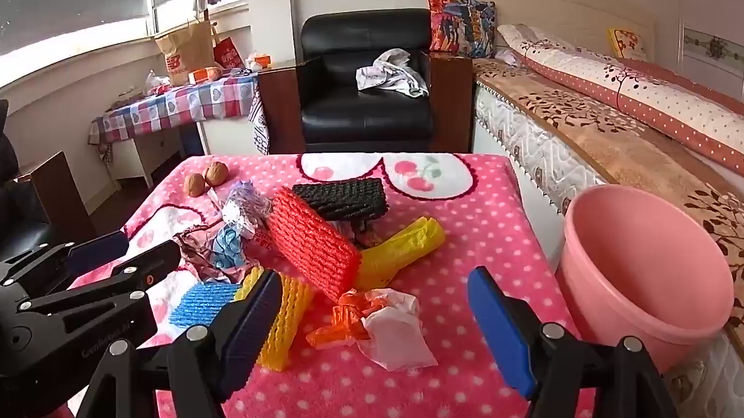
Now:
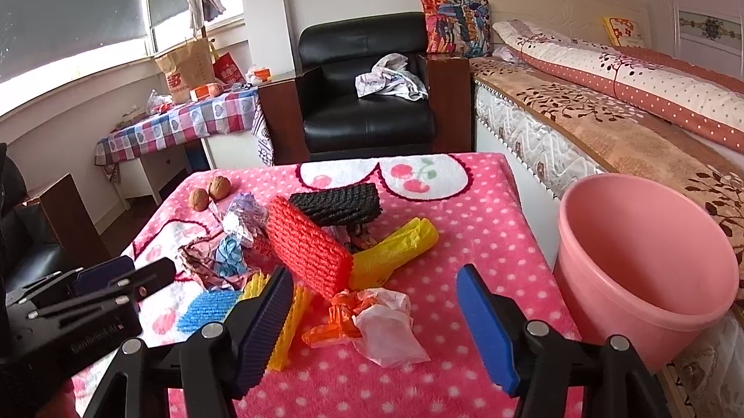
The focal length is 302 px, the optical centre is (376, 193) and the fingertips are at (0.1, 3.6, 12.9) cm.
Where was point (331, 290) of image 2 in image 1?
[337, 289]
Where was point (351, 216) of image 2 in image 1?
[358, 212]
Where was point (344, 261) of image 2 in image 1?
[353, 259]
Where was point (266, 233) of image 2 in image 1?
[267, 224]
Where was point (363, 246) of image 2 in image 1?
[368, 243]
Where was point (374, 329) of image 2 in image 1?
[384, 332]
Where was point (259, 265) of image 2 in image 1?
[258, 257]
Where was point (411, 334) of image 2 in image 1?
[421, 338]
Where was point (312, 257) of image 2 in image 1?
[318, 253]
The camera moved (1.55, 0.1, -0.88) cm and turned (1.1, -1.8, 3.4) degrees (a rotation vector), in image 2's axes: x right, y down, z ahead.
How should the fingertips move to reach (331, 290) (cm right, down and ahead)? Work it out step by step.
In image 1: (337, 289)
Lens distortion: small
Without the rotation = (337, 289) rotated by (-1.1, 1.8, -3.4) degrees = (352, 297)
Parallax in x = 352 − 331 = 21 px
Pixels from centre = 352 − 376 = -24 px
Depth = (focal length × move right − pixels from centre × move ahead) ÷ parallax = (302 × 1.55 − (-24) × (-0.88)) ÷ 21 = (468.1 − 21.12) ÷ 21 = 446.98 ÷ 21 = 21.3 cm
Right of the camera ≈ -3.3 cm
Down from the camera ≈ 7.1 cm
From the fingertips = (right, down, depth) − fingertips = (-3.3, 7.1, 21.3) − (0.1, 3.6, 12.9) = (-3.4, 3.5, 8.4) cm
Between the fingers? no
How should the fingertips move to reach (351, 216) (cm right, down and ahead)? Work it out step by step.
In image 1: (358, 212)
Lens distortion: small
Without the rotation = (358, 212) rotated by (-1.1, 1.8, -3.4) degrees = (369, 219)
Parallax in x = 369 − 351 = 18 px
Pixels from centre = 369 − 376 = -7 px
Depth = (focal length × move right − pixels from centre × move ahead) ÷ parallax = (302 × 1.55 − (-7) × (-0.88)) ÷ 18 = (468.1 − 6.16) ÷ 18 = 461.94 ÷ 18 = 25.7 cm
Right of the camera = (x − centre x) × depth ÷ focal length = (351 − 376) × 25.7 ÷ 302 = -2.1 cm
Down from the camera = (y − centre y) × depth ÷ focal length = (216 − 193) × 25.7 ÷ 302 = 2.0 cm
From the fingertips = (right, down, depth) − fingertips = (-2.1, 2.0, 25.7) − (0.1, 3.6, 12.9) = (-2.2, -1.6, 12.8) cm
Between the fingers? no
